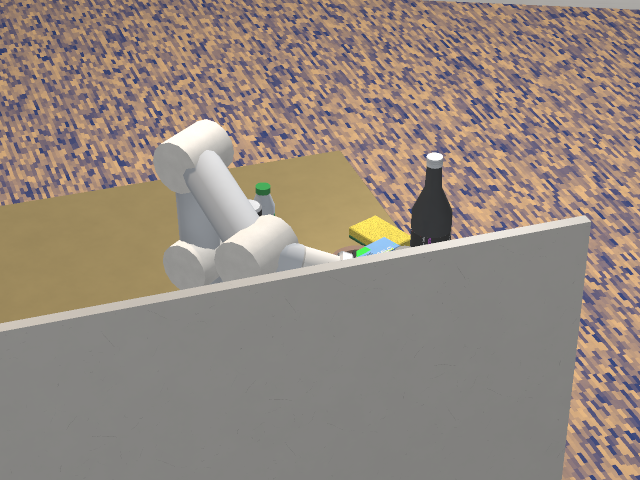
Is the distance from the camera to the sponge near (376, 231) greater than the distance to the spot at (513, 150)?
no
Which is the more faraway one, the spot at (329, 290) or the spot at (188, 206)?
Looks like the spot at (188, 206).
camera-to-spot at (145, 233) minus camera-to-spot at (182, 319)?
Estimated 0.95 m.
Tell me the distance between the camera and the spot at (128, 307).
I'd estimate 2.25 m.
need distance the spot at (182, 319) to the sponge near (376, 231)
That's roughly 0.98 m.
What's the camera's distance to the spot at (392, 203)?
Close to 4.76 m.
